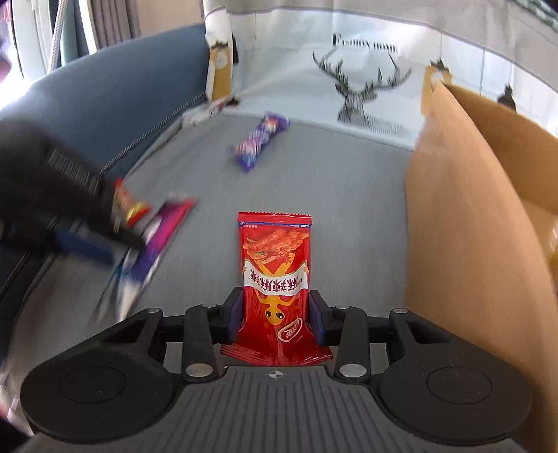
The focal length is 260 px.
**Question:** Find the distance between the spot at pixel (376, 182) and the camera. In millimetres, please. Roughly is fine. Answer in JSON.
**Answer:** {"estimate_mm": 285}

**Question:** Does the red snack packet located at (276, 275) sit beyond the 60mm mark from the camera? Answer in JSON.
**Answer:** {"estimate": true}

**Question:** How far away from the viewer does the spot at pixel (439, 69) sit? In millimetres, please. Roughly is fine. Answer in JSON.
**Answer:** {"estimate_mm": 350}

